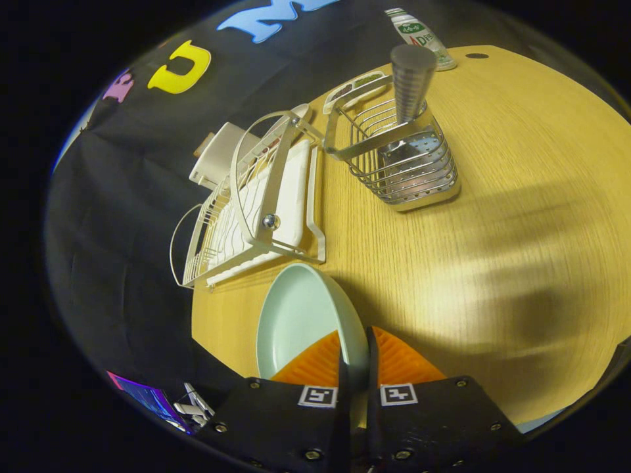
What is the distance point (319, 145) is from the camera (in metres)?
0.32

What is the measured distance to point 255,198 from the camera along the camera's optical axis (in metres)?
0.42

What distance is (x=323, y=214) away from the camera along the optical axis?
263 millimetres

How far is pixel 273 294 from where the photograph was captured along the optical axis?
0.753ft

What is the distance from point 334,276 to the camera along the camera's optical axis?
21.7 cm

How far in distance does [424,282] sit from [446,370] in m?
0.09

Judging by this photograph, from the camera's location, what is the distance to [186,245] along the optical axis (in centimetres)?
90.3

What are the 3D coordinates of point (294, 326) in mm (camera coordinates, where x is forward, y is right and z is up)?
(212, -26, -108)

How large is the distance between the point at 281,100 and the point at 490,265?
79.8 cm

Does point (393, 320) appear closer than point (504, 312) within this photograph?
No

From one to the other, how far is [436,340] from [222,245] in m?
0.46

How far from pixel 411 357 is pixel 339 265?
13.9 centimetres

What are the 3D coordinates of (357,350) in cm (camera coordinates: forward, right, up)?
(9.9, 2.0, -7.0)

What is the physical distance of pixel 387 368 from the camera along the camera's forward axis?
0.08 m

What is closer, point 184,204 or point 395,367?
point 395,367

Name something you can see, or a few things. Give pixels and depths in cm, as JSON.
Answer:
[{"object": "plate", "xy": [303, 321], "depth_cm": 20.2}, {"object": "dish rack", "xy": [250, 204], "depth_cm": 42.6}, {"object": "worktop", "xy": [525, 217], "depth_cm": 10.1}]

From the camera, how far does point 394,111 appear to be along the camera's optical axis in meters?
0.24

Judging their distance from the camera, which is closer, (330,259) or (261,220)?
(261,220)
